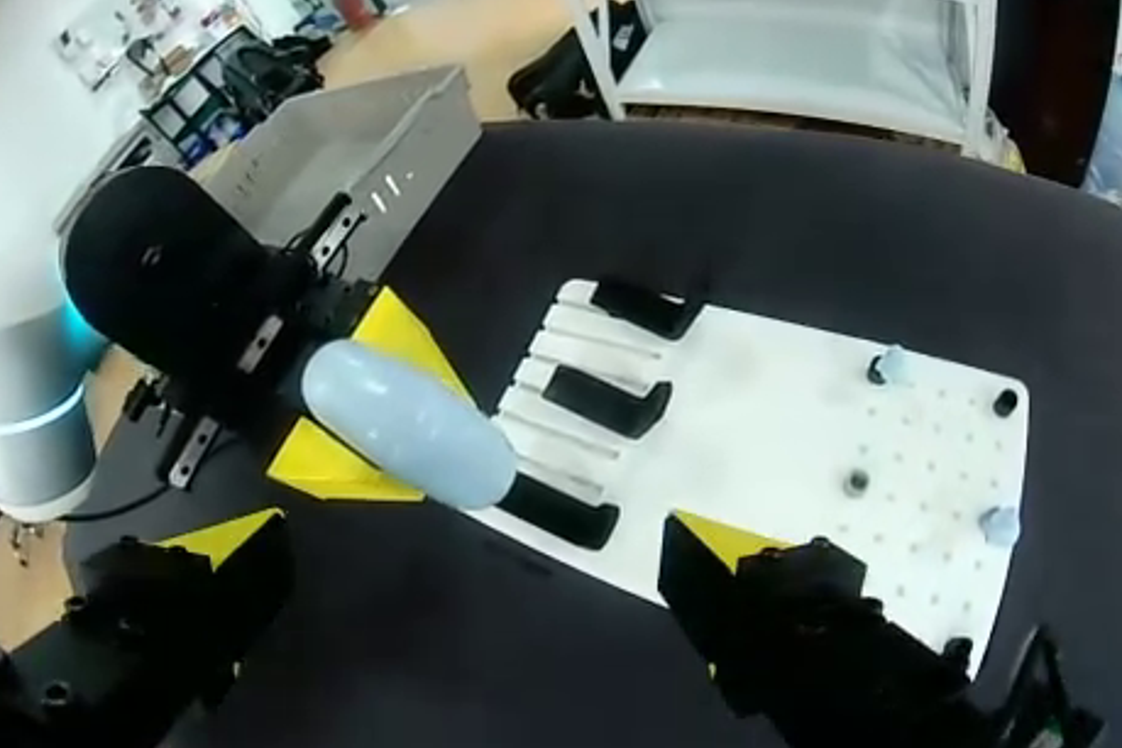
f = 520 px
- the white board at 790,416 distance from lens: 8.7 inches
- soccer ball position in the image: not visible
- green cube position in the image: green cube not visible
